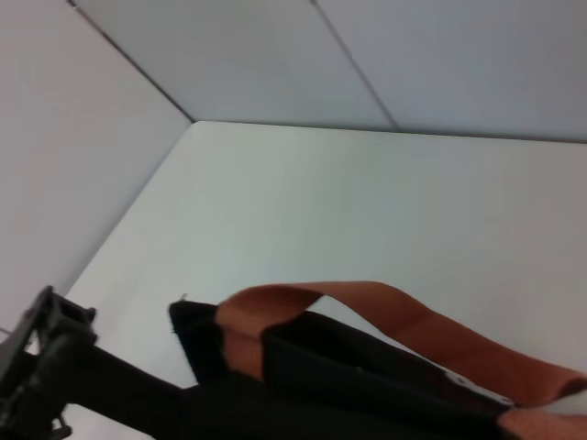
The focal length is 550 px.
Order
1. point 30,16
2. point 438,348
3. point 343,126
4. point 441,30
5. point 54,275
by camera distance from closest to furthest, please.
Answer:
point 438,348
point 441,30
point 343,126
point 30,16
point 54,275

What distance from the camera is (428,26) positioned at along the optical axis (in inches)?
17.09

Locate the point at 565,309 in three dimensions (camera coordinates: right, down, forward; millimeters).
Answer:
(183, 61, 387)

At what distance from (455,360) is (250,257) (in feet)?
0.97

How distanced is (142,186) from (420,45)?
56.1cm

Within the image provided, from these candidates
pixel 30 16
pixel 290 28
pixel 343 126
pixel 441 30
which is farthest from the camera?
pixel 30 16

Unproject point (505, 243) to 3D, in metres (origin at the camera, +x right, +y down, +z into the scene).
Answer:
(0.163, 0.017, 0.442)

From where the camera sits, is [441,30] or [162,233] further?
[162,233]

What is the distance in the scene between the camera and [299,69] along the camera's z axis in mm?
604

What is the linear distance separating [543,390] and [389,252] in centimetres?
18.7

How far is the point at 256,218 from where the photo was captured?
2.129ft

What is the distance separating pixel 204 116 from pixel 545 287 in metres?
0.61

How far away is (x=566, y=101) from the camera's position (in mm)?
426

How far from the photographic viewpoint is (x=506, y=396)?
1.175 ft

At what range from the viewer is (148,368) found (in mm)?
610

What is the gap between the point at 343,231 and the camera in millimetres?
554

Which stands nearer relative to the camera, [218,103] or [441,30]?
[441,30]

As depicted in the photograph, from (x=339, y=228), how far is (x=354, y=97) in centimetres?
14.3

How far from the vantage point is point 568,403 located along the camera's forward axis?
34.8 centimetres

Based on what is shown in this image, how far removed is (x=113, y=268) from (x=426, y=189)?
18.33 inches

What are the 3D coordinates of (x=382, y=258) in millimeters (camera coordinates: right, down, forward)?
(75, 33, 506)

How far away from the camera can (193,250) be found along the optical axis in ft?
2.25

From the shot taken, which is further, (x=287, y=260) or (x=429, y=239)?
(x=287, y=260)
